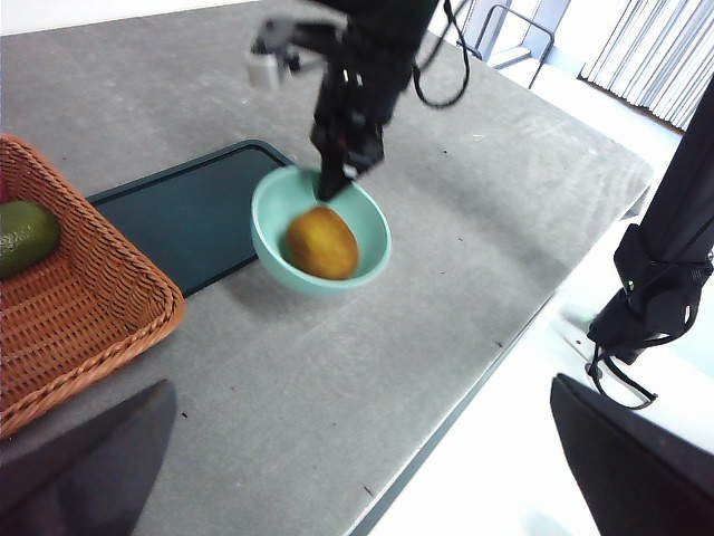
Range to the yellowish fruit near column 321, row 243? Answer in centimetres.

Around 47.6 centimetres.

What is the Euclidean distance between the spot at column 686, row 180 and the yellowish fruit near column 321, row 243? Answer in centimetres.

My estimate is 32.2 centimetres.

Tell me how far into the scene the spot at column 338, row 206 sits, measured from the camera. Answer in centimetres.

It's about 52.2 centimetres away.

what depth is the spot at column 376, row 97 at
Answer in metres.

0.415 metres from the camera.

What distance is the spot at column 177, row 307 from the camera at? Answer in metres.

About 0.403 metres.

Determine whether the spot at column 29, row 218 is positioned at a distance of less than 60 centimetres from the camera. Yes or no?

yes

